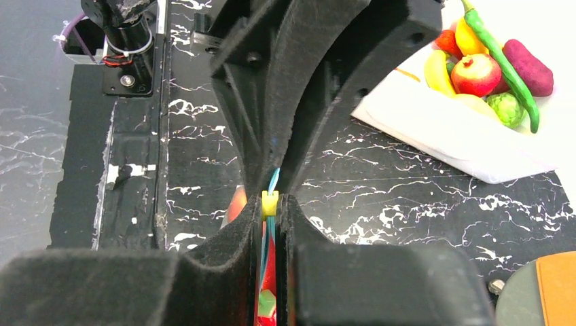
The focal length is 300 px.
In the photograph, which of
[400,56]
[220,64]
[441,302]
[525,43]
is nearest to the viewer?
[441,302]

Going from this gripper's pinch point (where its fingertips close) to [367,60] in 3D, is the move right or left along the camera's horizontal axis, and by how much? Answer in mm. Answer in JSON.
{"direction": "right", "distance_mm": 40}

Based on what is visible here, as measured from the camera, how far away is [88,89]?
430mm

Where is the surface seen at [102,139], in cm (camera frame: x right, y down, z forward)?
(-25.9, -3.7, 40.8)

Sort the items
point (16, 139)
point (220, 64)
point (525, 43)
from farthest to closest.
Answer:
point (525, 43) > point (16, 139) > point (220, 64)

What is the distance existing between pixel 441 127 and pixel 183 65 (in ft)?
1.338

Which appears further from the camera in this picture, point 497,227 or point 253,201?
point 497,227

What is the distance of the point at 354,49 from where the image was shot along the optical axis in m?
0.121

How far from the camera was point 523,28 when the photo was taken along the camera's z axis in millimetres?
516

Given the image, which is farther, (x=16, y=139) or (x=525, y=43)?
(x=525, y=43)

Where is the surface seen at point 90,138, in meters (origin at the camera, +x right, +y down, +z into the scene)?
(-0.275, -0.038, 0.405)

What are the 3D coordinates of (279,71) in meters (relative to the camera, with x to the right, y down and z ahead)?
(-0.003, -0.036, 0.112)

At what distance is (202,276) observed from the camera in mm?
45

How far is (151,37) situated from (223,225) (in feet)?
1.036

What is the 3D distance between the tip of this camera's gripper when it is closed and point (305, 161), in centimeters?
2.6

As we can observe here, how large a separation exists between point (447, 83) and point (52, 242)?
0.645 metres

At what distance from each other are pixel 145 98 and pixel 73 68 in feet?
0.378

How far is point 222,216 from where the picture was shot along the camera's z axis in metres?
0.403

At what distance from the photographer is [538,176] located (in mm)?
548

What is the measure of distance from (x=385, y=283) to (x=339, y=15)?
0.296 ft

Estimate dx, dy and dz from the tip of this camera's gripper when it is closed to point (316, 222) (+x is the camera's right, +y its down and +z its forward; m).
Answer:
(0.048, 0.064, 0.277)

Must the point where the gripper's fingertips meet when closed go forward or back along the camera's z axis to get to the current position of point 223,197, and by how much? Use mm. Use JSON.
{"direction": "forward", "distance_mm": 264}

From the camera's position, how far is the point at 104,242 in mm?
363

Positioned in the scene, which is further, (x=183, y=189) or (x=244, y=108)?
(x=183, y=189)

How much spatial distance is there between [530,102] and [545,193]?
179 mm

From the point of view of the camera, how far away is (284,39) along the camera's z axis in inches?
3.99

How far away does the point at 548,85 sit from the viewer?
488mm
